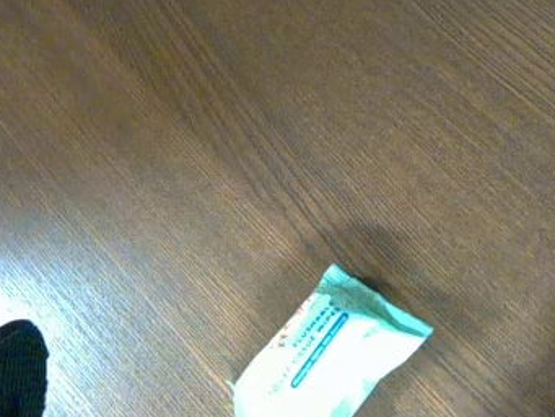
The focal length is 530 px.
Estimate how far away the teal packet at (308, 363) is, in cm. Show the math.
Physical span ≈ 6.1 cm
Endpoints: (276, 336), (358, 405)
Span in pixels = √((358 - 276)² + (405 - 336)²) = 107 px
Distance from the camera = focal length · physical span / span in pixels = 530 · 6.1 / 107 = 30.2 cm
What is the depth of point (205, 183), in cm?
36.5
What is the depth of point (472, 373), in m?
0.320
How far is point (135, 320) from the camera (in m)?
0.351
